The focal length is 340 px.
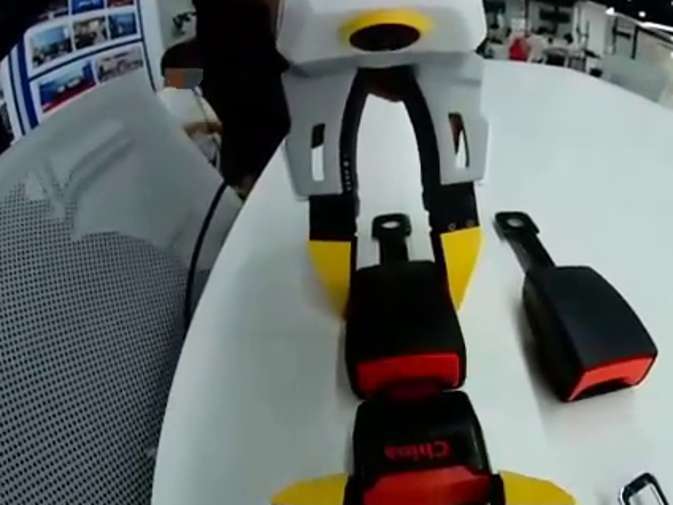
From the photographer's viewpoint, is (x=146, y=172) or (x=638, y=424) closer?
(x=638, y=424)

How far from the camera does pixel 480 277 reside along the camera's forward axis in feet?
0.632

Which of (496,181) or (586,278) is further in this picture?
(496,181)

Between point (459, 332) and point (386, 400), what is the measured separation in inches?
1.71

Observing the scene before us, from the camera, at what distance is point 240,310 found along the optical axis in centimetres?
21.5

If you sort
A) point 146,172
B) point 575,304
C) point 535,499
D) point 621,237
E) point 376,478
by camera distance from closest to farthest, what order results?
point 535,499 → point 376,478 → point 575,304 → point 621,237 → point 146,172

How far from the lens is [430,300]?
14.9 cm

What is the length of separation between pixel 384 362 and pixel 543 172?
0.926 feet

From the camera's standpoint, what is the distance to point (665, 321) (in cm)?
13.0

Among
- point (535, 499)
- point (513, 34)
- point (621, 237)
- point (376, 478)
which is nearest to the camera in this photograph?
point (535, 499)

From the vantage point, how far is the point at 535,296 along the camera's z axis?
0.144m

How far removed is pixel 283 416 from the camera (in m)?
0.149

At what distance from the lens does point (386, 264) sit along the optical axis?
0.184 metres

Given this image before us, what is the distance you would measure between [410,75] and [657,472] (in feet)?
0.724

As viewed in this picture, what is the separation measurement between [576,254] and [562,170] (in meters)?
0.153

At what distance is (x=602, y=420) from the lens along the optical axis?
104 mm

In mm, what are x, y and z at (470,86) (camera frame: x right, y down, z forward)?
(58, -82, 138)

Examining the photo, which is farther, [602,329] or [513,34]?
[513,34]

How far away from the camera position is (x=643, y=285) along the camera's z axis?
15.6cm

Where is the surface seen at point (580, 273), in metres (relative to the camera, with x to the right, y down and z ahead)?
(0.126, 0.007, 0.143)

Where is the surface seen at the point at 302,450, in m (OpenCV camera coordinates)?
(-0.019, 0.087, 0.133)

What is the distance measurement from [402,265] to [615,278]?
5.78 inches

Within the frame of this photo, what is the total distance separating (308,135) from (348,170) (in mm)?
26
